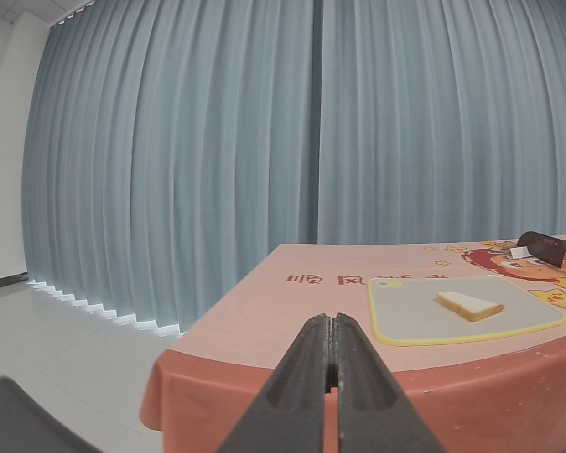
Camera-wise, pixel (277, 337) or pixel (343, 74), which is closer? Pixel (277, 337).
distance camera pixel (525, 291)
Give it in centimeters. About 25.2 centimeters.
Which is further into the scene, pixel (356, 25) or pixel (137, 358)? Pixel (137, 358).
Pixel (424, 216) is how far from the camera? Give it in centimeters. About 112.3 centimeters.
